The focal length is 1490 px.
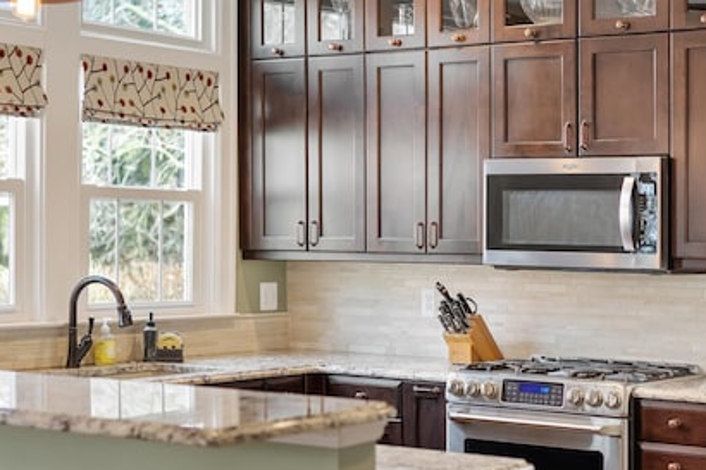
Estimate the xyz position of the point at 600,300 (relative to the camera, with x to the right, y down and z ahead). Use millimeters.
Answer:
(989, 262, 5944)

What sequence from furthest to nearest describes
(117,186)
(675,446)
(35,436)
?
1. (117,186)
2. (675,446)
3. (35,436)

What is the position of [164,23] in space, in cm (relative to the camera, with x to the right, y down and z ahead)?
(-78, -88, 620)

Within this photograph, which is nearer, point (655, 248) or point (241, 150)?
point (655, 248)

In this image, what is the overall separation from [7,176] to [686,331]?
2646mm

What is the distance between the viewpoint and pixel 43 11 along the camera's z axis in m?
5.63

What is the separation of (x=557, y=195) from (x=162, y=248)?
67.6 inches

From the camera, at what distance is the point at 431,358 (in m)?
6.36

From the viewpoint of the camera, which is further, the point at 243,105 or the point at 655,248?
the point at 243,105

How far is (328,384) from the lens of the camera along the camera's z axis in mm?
6024

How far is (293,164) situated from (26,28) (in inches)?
52.9

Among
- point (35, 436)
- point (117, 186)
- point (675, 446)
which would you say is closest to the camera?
point (35, 436)

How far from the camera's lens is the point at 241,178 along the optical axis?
6517 millimetres

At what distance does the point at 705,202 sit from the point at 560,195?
0.55 m

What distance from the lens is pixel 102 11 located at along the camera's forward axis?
19.5ft

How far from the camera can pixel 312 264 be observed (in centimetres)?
677

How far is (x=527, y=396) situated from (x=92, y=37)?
7.17 feet

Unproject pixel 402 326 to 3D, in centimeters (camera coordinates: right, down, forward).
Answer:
(21, 40, 650)

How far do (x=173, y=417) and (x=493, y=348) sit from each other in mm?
3471

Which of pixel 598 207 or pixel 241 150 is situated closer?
pixel 598 207

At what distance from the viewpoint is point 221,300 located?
6469 millimetres

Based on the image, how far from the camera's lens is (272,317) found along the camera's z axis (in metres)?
6.73

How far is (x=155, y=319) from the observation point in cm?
615
